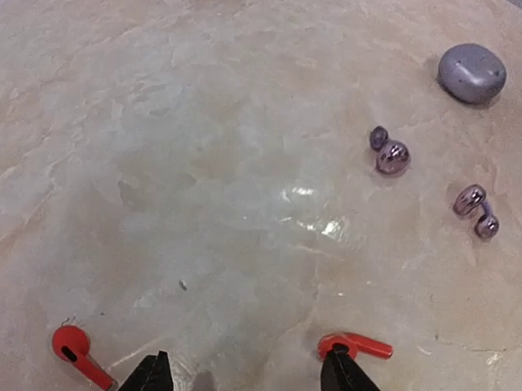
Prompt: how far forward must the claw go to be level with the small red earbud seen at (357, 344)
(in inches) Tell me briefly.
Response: Around 1.1 in to go.

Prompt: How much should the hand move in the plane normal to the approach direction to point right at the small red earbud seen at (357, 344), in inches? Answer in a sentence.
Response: Move the gripper 1.8 in to the right and 1.0 in down.

